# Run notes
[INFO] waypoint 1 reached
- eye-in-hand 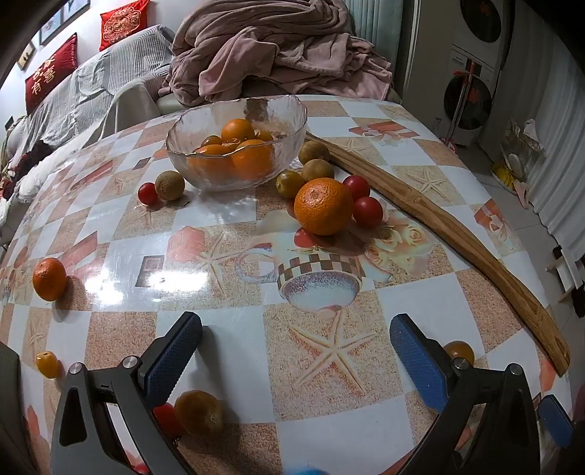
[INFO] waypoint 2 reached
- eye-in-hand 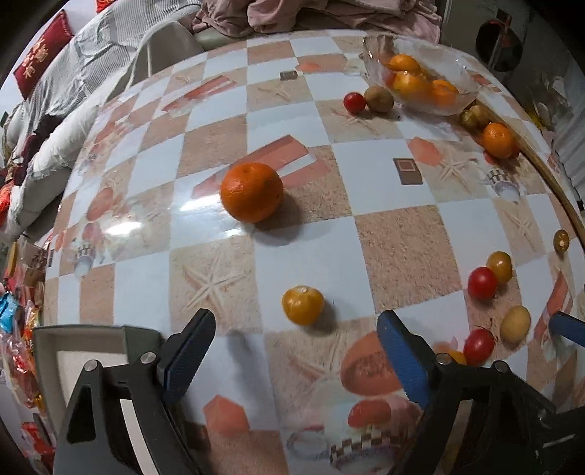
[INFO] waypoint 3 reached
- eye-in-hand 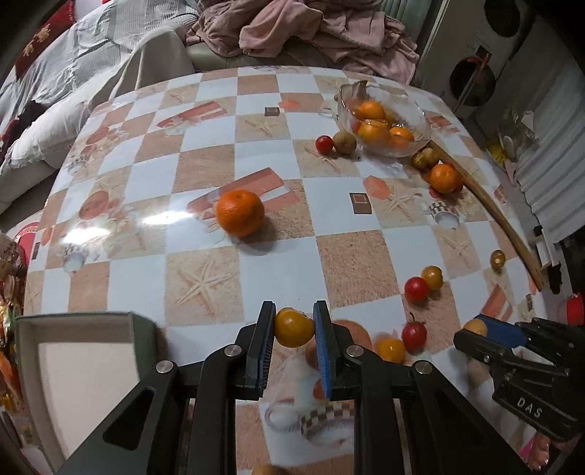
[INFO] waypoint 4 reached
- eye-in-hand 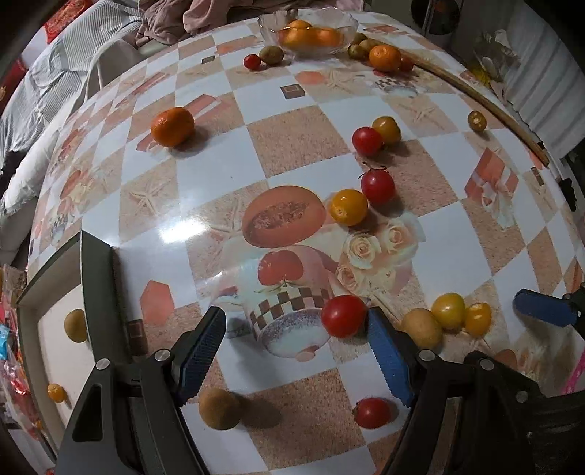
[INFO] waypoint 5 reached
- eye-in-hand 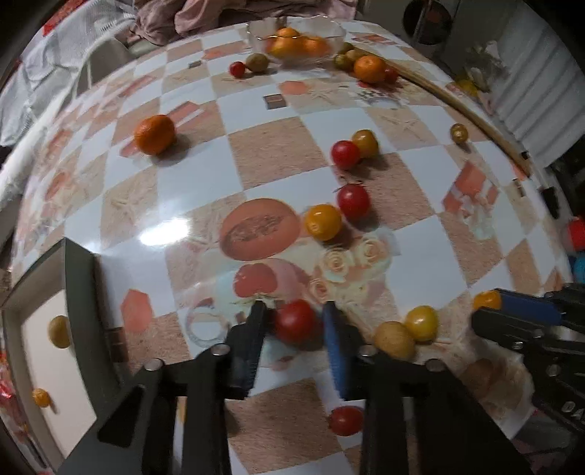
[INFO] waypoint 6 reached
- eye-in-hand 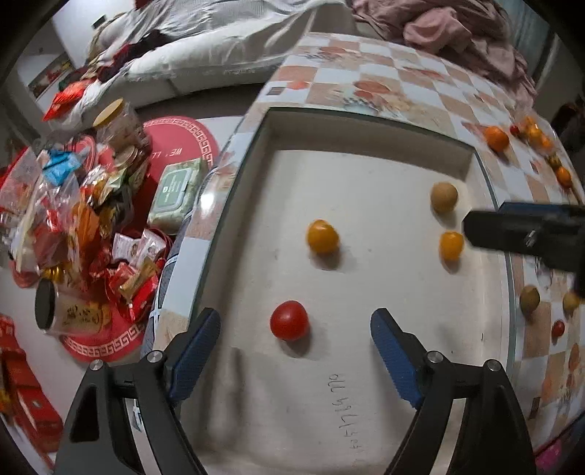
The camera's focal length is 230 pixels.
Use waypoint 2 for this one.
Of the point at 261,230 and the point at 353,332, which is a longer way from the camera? the point at 261,230
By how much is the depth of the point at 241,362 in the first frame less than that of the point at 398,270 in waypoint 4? 1.0 in
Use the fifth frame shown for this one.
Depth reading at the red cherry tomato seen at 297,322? 4.4 in
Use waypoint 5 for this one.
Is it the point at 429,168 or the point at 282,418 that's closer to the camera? the point at 282,418
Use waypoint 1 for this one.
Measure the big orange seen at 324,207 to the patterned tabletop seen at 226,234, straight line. 2.7 in
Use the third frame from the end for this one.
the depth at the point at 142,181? 6.3 in
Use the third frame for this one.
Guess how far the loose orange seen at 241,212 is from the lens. 6.4 in
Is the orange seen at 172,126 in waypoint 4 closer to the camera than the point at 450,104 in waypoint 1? yes
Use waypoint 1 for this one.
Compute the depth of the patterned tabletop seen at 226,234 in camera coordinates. 5.9 in
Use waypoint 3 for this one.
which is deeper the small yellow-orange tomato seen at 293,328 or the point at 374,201 the point at 374,201
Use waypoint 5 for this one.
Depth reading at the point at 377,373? 2.6 in
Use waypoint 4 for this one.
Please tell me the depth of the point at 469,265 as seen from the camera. 4.9 in
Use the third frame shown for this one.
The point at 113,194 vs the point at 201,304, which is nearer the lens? the point at 201,304
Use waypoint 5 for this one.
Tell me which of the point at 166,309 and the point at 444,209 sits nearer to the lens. the point at 166,309
